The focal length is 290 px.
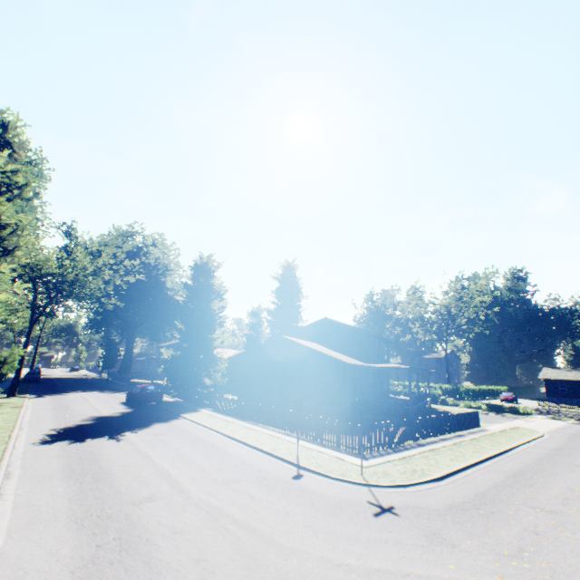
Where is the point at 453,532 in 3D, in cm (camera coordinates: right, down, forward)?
(400, 593, 710)

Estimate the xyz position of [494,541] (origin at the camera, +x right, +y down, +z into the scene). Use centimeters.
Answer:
(479, 589, 680)

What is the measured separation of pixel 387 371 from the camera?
39.8 meters

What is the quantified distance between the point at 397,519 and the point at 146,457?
9491 millimetres

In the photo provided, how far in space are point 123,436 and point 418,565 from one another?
14.2m

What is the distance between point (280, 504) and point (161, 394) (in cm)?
2121

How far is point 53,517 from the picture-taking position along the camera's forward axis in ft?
22.6

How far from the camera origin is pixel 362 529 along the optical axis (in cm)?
701

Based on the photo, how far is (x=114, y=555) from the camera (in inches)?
222

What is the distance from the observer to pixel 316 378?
24.6 m

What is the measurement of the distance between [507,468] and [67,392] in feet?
129

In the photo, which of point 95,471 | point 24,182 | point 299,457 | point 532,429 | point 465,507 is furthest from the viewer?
point 532,429

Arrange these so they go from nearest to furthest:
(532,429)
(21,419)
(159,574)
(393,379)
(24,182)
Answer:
(159,574) → (24,182) → (21,419) → (532,429) → (393,379)

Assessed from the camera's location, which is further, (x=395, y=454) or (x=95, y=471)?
(x=395, y=454)

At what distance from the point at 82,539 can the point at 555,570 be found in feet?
32.0

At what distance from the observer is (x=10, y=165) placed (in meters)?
14.6

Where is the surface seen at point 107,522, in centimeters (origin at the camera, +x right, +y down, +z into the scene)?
(-429, 546, 681)

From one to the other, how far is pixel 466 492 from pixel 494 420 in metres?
22.3

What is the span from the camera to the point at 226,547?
6.04 m

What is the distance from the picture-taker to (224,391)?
36531 mm

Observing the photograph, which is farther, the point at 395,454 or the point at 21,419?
the point at 21,419

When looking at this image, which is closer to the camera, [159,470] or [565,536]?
[565,536]

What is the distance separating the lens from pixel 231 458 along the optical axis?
1207 cm
